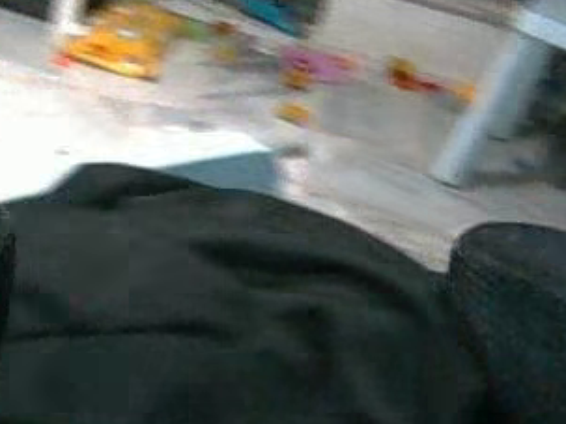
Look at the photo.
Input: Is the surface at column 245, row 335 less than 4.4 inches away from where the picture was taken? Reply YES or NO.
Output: NO
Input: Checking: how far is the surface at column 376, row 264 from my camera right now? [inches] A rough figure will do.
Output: 10
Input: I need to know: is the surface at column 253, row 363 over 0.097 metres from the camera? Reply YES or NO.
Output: YES
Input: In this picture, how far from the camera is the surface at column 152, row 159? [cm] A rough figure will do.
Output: 43
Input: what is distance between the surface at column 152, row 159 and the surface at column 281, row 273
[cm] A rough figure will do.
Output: 19
